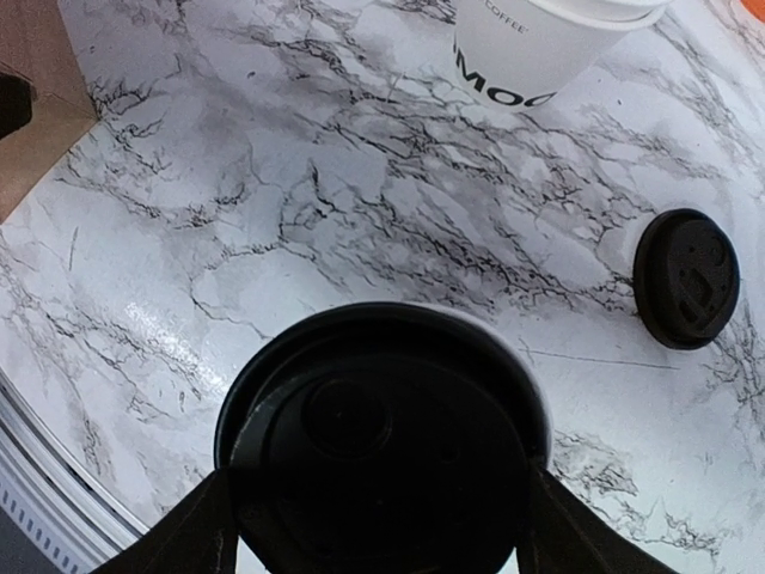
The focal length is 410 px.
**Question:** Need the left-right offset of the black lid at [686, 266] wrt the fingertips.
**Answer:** Right: 18.3 cm

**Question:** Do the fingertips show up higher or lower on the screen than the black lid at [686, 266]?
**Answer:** Lower

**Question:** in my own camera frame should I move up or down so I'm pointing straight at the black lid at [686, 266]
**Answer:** Up

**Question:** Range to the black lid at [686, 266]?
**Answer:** Roughly 19.3 cm

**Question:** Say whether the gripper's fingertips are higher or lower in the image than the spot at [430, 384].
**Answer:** Lower

